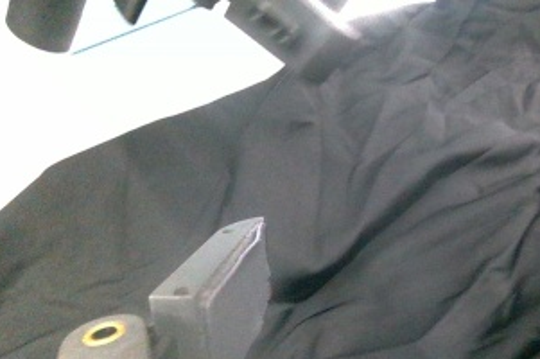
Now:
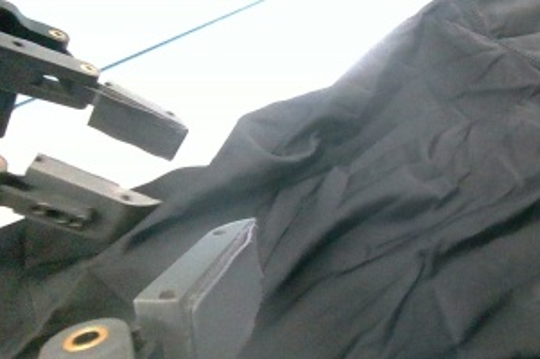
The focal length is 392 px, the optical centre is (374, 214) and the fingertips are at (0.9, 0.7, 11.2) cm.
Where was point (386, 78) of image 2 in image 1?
[473, 22]
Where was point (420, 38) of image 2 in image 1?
out of view
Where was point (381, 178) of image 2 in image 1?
[476, 122]
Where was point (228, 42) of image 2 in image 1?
out of view
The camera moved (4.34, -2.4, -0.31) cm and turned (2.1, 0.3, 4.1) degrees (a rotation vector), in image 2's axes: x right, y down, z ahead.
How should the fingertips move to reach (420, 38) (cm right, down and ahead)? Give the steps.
In image 1: out of view, so can't triangulate
Depth ≈ 23.7 cm
Right of the camera = (x - centre x) · depth / focal length = (420 - 374) · 23.7 / 392 = 2.8 cm
Down from the camera = (y - centre y) · depth / focal length = (38 - 214) · 23.7 / 392 = -10.6 cm
From the fingertips = (right, down, depth) - fingertips = (2.8, -10.6, 23.7) - (0.9, 0.7, 11.2) = (1.9, -11.3, 12.5) cm
Between the fingers? no
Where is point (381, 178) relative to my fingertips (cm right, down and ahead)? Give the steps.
In image 1: (476, 122)
Lens distortion: small
Corrected for the turn = (476, 122) rotated by (-2.1, -0.3, -4.1) degrees = (467, 130)
Shift in x = 467 - 381 = 86 px
Pixels from centre = 467 - 374 = 93 px
Depth = (focal length · move right - pixels from centre · move ahead) / shift = (392 · 4.34 - 93 · (-0.31)) / 86 = (1701.28 - (-28.83)) / 86 = 1730.11 / 86 = 20.1 cm
Right of the camera = (x - centre x) · depth / focal length = (381 - 374) · 20.1 / 392 = 0.4 cm
Down from the camera = (y - centre y) · depth / focal length = (178 - 214) · 20.1 / 392 = -1.8 cm
From the fingertips = (right, down, depth) - fingertips = (0.4, -1.8, 20.1) - (0.9, 0.7, 11.2) = (-0.5, -2.5, 8.9) cm
Between the fingers? no
